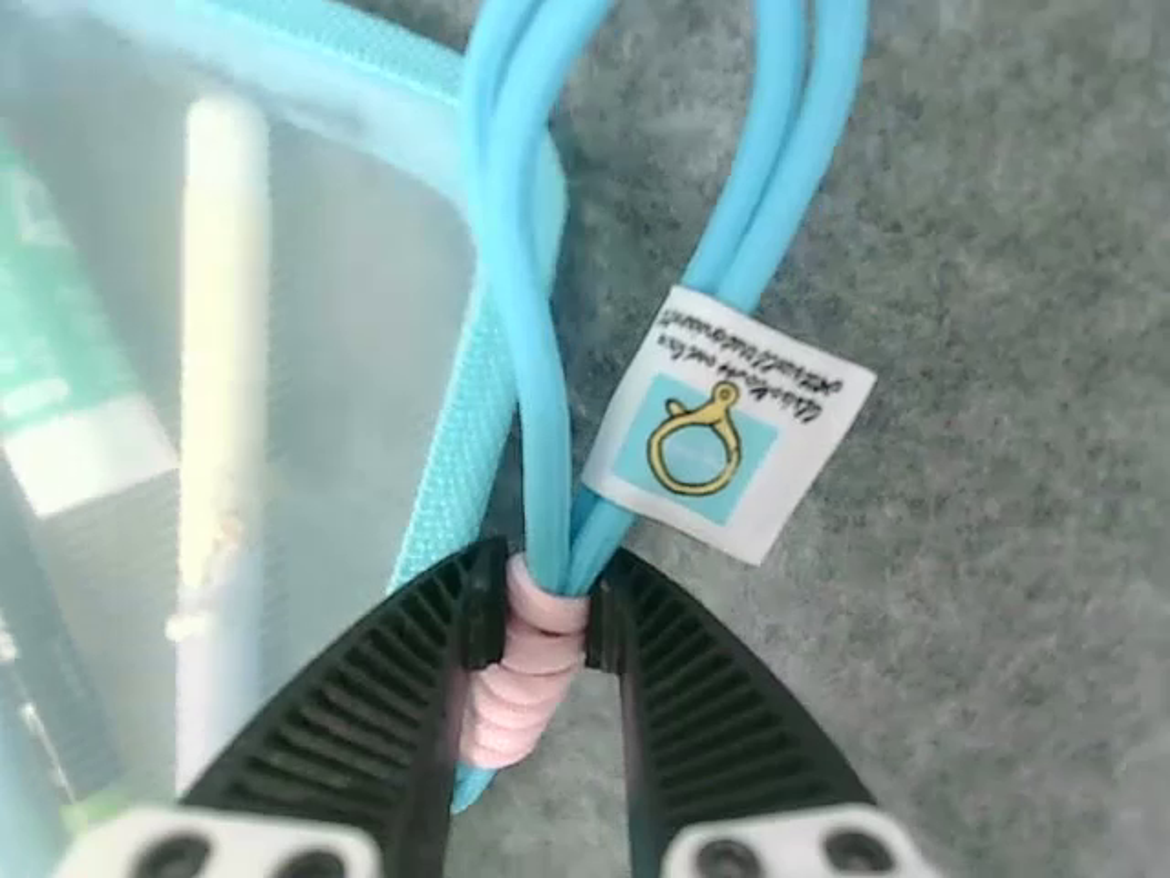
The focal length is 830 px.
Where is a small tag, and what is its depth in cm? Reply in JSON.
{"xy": [728, 452], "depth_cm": 11.7}
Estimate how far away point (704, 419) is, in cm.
11.5
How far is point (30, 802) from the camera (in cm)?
16.9
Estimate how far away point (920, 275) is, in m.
0.130
